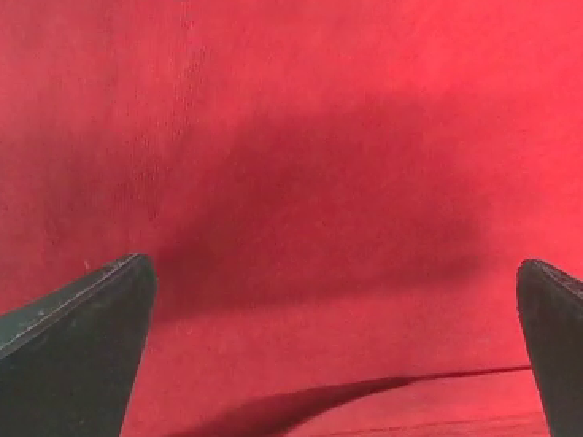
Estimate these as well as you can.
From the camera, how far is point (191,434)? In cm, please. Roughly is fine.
18 cm
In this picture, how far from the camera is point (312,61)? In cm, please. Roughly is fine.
13 cm
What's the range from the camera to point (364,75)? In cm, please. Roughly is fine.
14 cm
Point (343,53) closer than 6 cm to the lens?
No
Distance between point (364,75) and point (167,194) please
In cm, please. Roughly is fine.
5 cm
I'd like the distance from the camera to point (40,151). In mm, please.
142 mm
